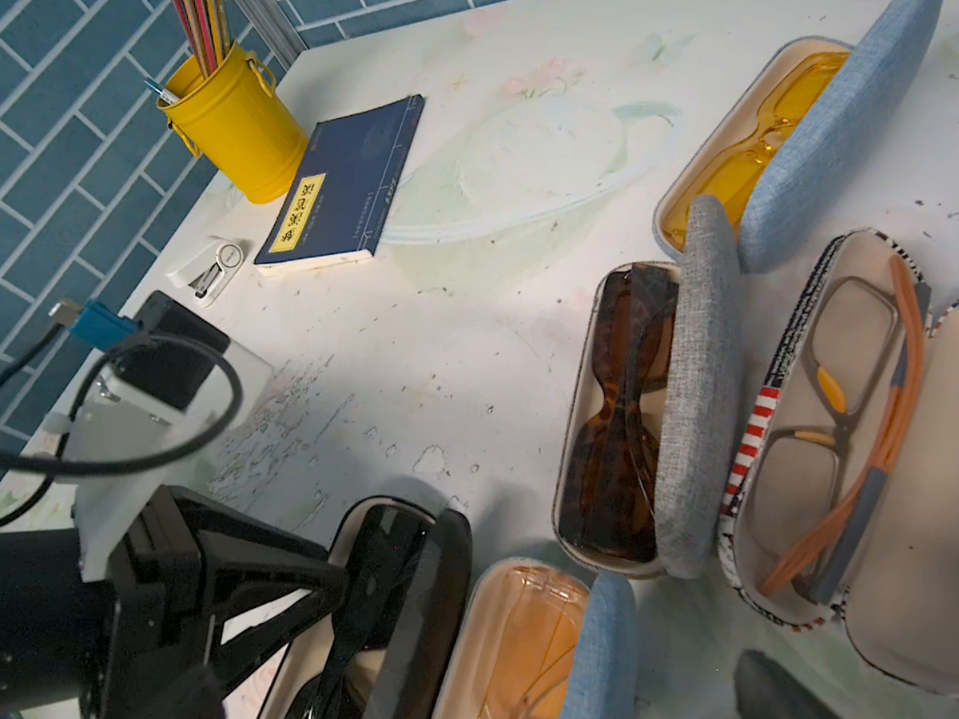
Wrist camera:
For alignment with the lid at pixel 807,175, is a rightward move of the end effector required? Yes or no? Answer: Yes
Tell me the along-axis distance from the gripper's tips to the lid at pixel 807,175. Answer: 18.8 centimetres
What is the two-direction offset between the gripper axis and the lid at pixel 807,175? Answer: Right 14.4 centimetres, up 5.6 centimetres
